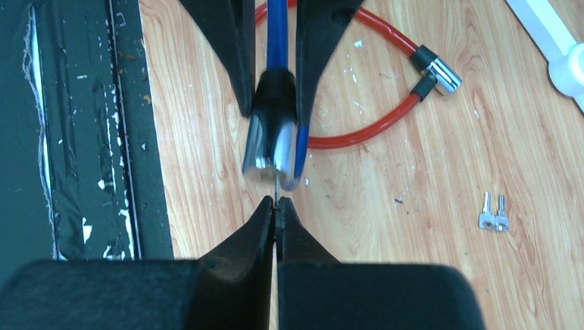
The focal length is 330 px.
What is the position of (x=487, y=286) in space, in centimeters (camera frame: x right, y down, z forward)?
(21.1, 13.1, 35.0)

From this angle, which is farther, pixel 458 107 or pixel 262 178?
pixel 458 107

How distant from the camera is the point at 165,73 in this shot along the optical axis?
1.046ft

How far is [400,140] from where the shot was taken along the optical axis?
354mm

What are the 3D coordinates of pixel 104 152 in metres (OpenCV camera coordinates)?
(-0.175, -0.012, 0.301)

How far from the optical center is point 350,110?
348 mm

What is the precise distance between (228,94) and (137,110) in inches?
3.51

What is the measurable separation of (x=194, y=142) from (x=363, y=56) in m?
0.205

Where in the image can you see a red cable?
(386, 119)

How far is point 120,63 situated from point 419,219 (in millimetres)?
343

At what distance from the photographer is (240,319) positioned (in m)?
0.056

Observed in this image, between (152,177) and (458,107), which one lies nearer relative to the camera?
(152,177)

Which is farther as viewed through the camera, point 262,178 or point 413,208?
point 413,208

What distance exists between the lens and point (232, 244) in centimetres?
9.1

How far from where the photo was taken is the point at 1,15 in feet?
0.971

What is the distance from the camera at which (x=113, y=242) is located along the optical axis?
11.51 inches

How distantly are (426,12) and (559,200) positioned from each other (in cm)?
27.2

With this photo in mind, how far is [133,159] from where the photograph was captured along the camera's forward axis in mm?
308
